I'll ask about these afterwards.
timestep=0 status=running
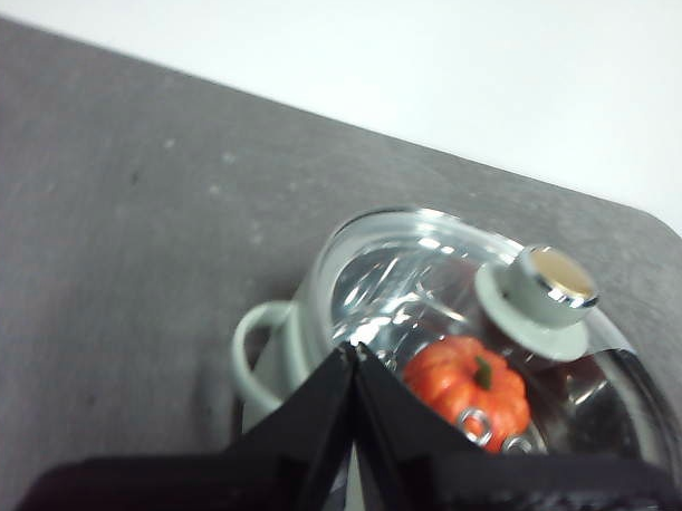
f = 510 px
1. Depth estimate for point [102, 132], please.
0.534 m
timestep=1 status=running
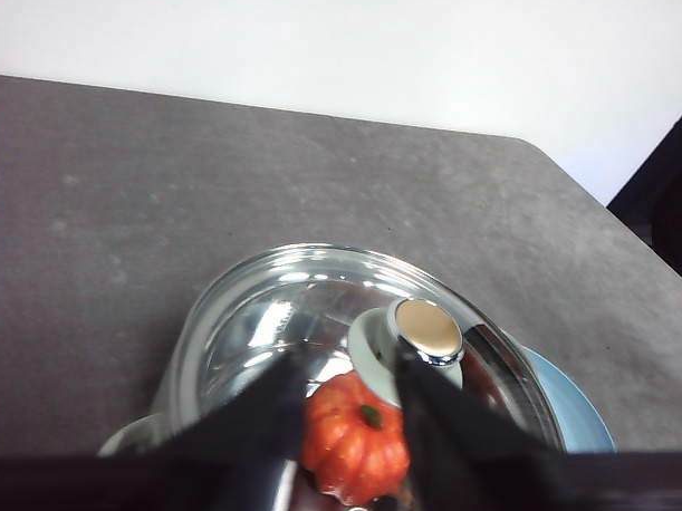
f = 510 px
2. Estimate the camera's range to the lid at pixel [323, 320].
0.382 m
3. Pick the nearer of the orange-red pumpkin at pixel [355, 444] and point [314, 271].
the orange-red pumpkin at pixel [355, 444]
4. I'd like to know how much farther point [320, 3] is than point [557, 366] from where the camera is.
0.120 m
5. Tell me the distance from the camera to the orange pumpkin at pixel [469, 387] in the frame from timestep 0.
0.310 m
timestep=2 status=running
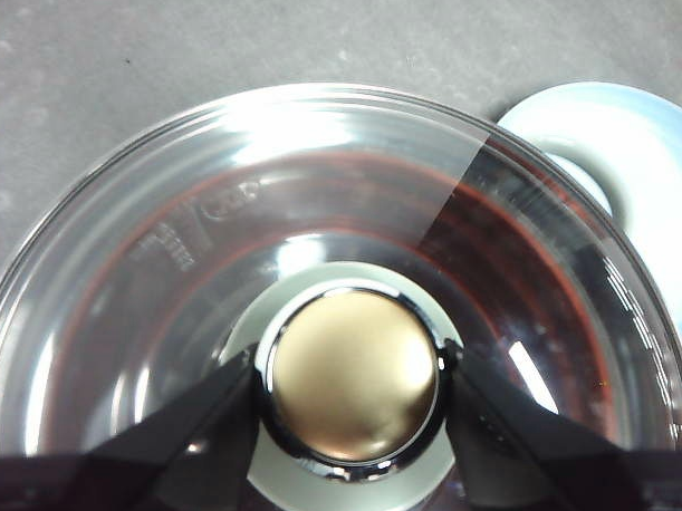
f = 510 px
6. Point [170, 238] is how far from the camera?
0.183 m
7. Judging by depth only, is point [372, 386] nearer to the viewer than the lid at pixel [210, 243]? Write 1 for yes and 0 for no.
1
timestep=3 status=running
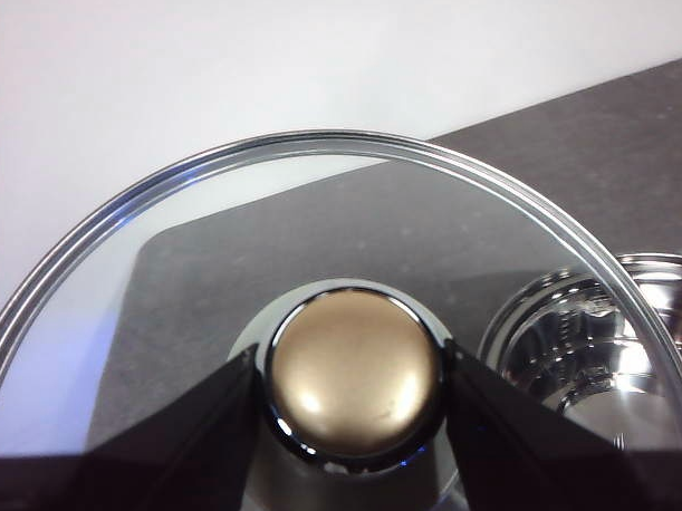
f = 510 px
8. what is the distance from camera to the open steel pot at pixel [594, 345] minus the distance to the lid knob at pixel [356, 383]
0.328 m
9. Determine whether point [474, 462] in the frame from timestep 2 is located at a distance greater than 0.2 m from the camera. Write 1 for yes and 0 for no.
0
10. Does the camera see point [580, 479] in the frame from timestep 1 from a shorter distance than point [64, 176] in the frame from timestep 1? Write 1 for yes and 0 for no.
1
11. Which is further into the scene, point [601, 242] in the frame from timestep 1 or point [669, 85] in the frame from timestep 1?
point [669, 85] in the frame from timestep 1
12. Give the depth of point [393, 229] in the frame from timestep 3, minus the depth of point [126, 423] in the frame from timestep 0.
0.403 m
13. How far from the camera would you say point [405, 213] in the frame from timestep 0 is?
0.347 m
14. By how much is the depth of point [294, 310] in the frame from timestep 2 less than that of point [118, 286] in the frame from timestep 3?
0.778 m
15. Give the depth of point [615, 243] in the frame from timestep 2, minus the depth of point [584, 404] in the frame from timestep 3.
-0.272 m
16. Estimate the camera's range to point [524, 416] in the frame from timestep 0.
0.319 m
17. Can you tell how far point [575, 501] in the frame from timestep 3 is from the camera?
0.065 m
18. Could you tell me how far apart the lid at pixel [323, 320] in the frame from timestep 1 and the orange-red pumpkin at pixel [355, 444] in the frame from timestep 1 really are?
0.103 m
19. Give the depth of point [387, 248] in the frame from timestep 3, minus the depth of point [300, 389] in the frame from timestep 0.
0.593 m
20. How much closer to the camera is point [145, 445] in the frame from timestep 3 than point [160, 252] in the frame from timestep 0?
0.354 m
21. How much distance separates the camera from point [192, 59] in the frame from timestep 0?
0.700 m
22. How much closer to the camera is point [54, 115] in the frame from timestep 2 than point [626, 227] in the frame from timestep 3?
0.244 m
